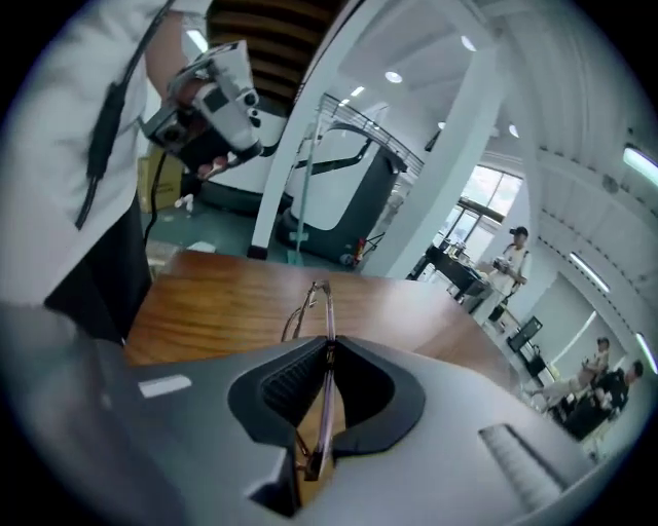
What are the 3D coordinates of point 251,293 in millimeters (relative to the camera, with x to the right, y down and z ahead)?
(-124, 52, 223)

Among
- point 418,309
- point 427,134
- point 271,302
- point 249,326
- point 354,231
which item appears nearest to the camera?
point 249,326

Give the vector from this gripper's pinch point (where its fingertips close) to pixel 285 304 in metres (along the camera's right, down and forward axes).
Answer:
(-0.066, 0.018, 0.129)

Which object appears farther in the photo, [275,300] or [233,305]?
[275,300]

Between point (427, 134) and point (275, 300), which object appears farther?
point (427, 134)

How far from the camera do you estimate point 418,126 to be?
481.1 centimetres

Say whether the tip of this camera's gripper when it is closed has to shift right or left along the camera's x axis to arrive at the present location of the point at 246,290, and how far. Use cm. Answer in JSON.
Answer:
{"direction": "left", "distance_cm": 12.6}

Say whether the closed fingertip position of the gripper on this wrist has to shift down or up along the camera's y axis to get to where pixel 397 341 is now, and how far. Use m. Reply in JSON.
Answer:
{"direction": "down", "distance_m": 0.105}

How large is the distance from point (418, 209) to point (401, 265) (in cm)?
39.1

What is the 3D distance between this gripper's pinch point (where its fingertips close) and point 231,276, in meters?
0.20

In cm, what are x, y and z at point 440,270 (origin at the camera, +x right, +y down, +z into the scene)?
(94.3, 9.3, 117.6)

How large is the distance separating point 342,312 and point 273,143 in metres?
1.53

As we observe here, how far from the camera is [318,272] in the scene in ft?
1.14

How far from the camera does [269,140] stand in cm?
112.0

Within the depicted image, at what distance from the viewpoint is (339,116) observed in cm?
464.6

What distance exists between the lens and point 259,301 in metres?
0.22

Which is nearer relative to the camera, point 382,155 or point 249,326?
point 249,326

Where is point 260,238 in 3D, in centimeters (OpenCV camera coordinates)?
(-44.0, -13.2, 91.5)

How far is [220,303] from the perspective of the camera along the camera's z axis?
183mm

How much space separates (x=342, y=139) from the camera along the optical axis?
36.30 inches

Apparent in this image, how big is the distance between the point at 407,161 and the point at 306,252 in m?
7.02

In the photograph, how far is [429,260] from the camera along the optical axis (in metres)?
1.30

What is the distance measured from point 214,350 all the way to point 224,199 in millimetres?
1545

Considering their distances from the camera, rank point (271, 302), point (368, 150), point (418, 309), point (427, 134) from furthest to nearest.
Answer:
point (427, 134) → point (368, 150) → point (418, 309) → point (271, 302)

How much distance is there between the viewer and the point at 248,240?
3.631ft

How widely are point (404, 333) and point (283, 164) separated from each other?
2.868ft

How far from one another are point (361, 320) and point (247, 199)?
1.50 metres
